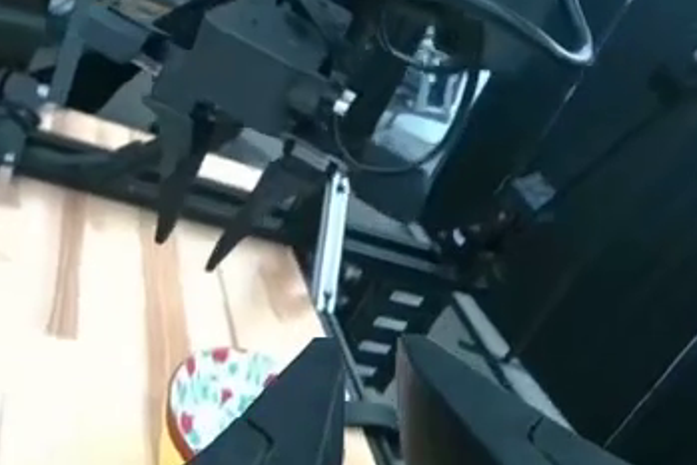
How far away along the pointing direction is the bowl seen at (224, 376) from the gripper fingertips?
29.5 centimeters more.

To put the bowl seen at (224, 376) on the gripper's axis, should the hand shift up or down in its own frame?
You'd move down.

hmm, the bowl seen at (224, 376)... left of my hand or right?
It's left for the bowl seen at (224, 376).

